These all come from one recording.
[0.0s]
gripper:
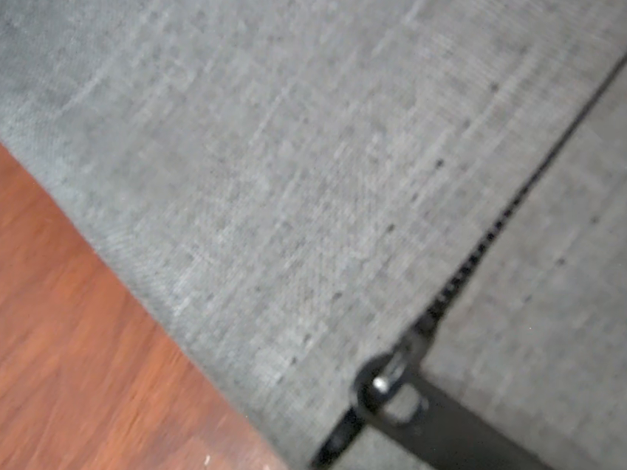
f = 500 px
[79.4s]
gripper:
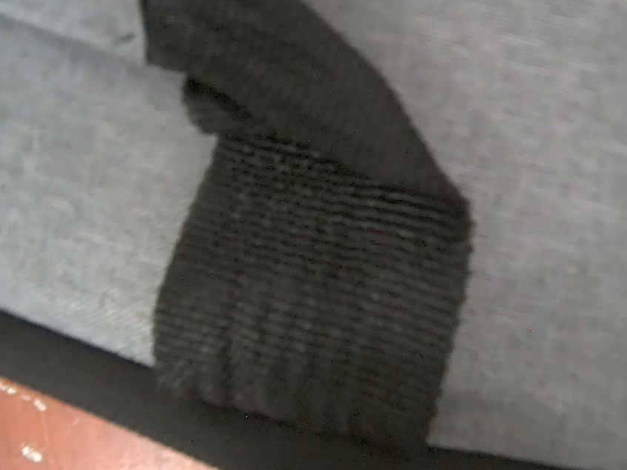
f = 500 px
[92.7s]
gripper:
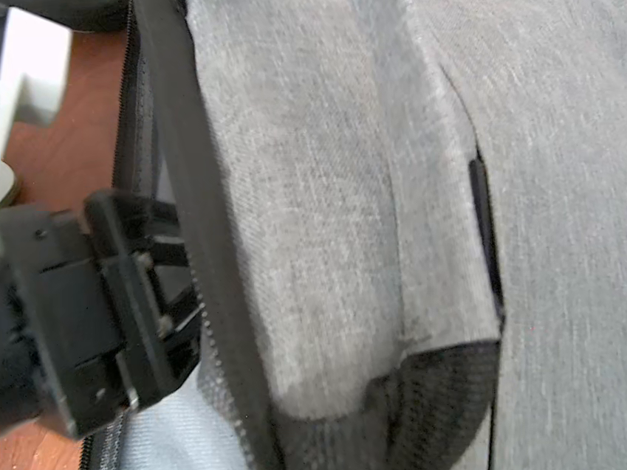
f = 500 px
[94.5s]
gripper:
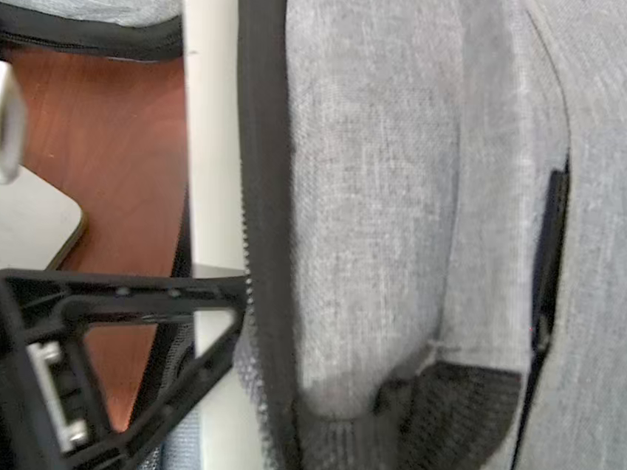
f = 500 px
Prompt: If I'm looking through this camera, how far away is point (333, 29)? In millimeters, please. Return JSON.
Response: {"result_mm": 121}

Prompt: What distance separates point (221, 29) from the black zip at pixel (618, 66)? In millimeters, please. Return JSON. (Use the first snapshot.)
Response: {"result_mm": 65}

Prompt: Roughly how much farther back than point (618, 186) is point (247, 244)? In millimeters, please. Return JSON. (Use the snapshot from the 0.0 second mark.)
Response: {"result_mm": 24}

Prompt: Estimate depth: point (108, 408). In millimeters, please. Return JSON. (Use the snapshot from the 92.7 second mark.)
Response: {"result_mm": 155}

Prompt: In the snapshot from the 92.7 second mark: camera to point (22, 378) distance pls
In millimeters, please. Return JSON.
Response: {"result_mm": 152}

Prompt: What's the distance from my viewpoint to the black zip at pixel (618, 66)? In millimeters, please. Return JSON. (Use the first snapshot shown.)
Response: {"result_mm": 70}

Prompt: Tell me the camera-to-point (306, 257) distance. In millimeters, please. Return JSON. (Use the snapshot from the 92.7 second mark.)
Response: {"result_mm": 106}

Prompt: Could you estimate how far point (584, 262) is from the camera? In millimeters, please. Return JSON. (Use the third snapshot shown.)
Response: {"result_mm": 145}

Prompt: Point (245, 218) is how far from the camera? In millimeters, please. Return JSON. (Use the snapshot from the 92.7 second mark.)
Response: {"result_mm": 104}

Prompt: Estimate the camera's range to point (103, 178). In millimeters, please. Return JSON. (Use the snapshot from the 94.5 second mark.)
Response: {"result_mm": 278}

